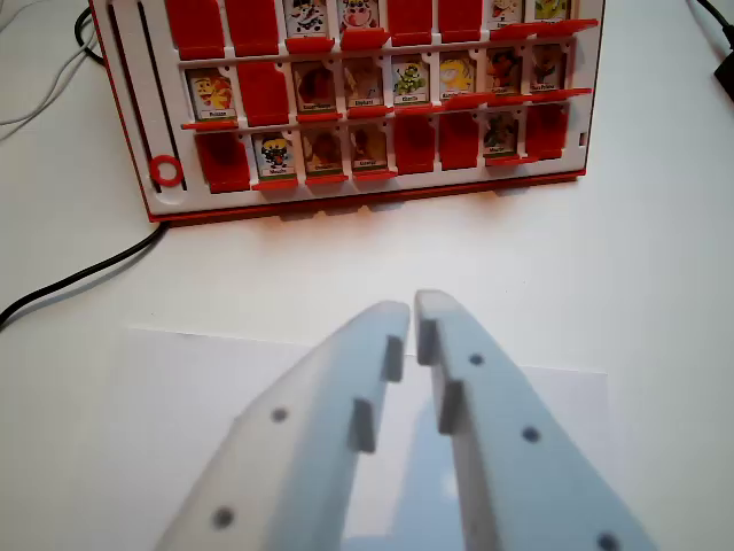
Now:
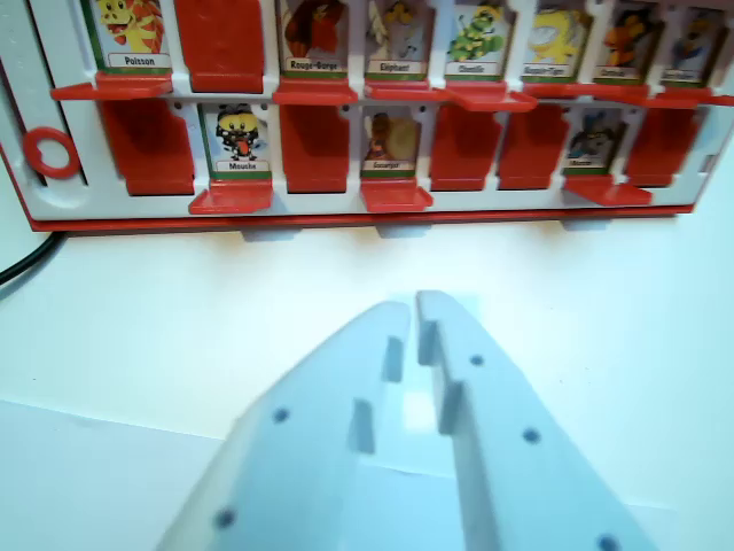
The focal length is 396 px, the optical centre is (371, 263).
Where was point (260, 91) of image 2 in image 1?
[287, 122]
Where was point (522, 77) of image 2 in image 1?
[441, 99]
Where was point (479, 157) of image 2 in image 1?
[426, 150]
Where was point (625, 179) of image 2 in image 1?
[527, 155]
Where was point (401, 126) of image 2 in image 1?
[374, 138]
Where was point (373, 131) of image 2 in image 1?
[356, 142]
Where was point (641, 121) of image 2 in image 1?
[525, 116]
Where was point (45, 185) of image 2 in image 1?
[160, 191]
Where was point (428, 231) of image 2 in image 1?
[403, 205]
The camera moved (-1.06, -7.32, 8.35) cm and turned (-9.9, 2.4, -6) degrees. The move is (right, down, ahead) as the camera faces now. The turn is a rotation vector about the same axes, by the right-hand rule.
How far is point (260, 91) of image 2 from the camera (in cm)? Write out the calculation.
Match in image 1: (287, 122)
Lens distortion: small
Without the rotation = (287, 122) rotated by (9.9, -2.4, 6) degrees = (282, 27)
Shift in y = 27 - 91 = -64 px
Pixels from centre = 27 - 263 = -236 px
Depth = (focal length · move down - pixels from centre · move ahead) / shift = (396 · (-7.32) - (-236) · 8.35) / (-64) = (-2898.72 - (-1970.6)) / (-64) = -928.12 / (-64) = 14.5 cm
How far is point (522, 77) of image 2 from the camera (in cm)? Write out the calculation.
Match in image 1: (441, 99)
Lens distortion: small
Without the rotation = (441, 99) rotated by (9.9, -2.4, 6) degrees = (451, 22)
Shift in x = 451 - 522 = -71 px
Pixels from centre = 451 - 371 = 80 px
Depth = (focal length · move right - pixels from centre · move ahead) / shift = (396 · (-1.06) - 80 · 8.35) / (-71) = (-419.76 - 668) / (-71) = -1087.76 / (-71) = 15.3 cm
